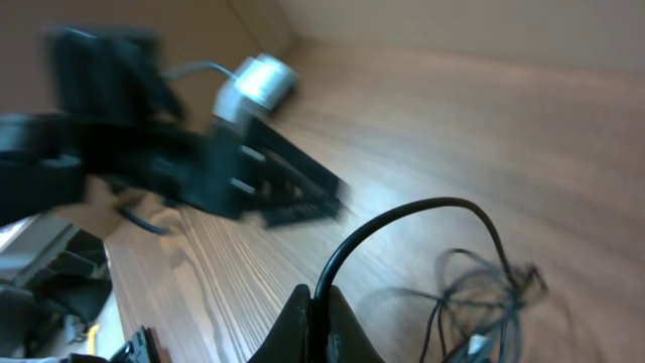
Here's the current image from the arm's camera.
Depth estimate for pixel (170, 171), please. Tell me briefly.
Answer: 23.8 centimeters or so.
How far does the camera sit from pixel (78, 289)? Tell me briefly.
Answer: 204.5 centimeters or so.
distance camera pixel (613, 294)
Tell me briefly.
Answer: Its depth is about 30.5 centimeters.
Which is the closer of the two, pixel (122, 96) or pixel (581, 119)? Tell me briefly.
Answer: Pixel (122, 96) is closest.
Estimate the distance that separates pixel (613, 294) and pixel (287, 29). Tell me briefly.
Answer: I'd say 90.7 centimeters.
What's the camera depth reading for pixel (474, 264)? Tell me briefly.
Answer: Pixel (474, 264) sits about 38.0 centimeters away.
